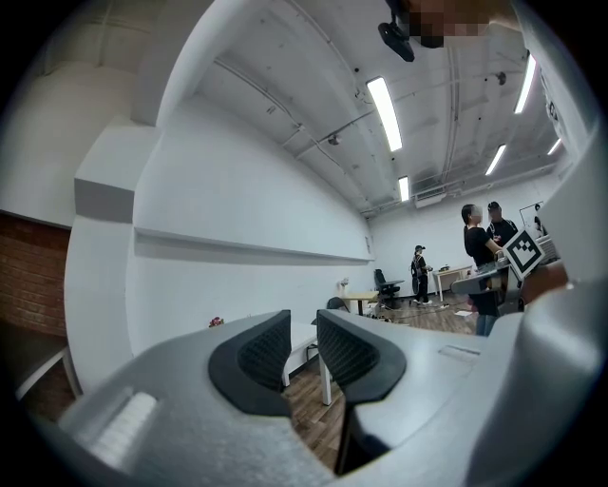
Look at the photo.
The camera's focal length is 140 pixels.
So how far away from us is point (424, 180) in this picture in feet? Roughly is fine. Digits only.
11
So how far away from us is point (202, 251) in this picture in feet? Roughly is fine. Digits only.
3
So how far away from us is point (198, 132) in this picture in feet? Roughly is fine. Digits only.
3
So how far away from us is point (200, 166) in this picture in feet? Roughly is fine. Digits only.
3
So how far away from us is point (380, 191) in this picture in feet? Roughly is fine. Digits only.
13
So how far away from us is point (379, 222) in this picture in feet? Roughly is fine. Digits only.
17
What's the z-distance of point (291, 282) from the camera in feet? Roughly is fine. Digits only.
6
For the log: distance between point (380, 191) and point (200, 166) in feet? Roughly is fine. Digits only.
14
